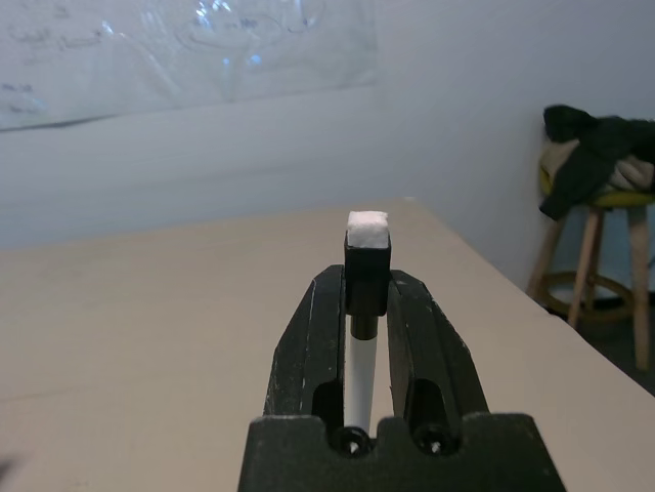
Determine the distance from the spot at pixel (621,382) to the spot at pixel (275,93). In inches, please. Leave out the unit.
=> 47.9
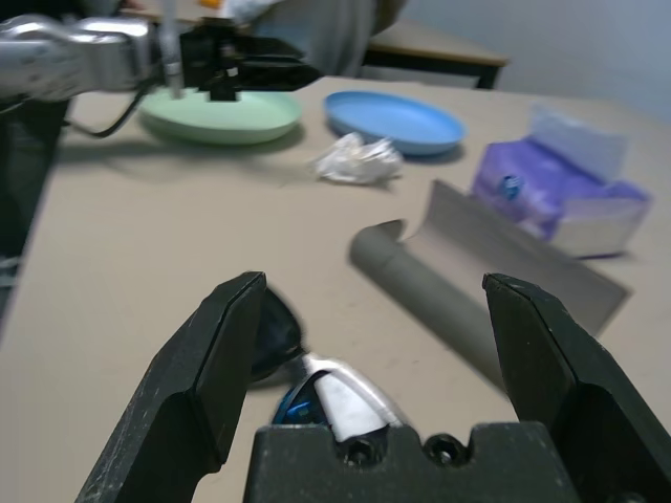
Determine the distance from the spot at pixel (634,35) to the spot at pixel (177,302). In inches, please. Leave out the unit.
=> 74.3
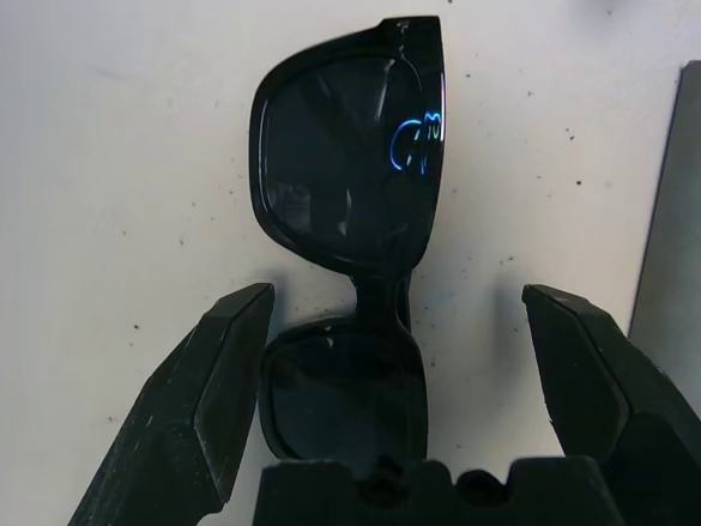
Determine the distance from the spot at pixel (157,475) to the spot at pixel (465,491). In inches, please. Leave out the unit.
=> 1.8
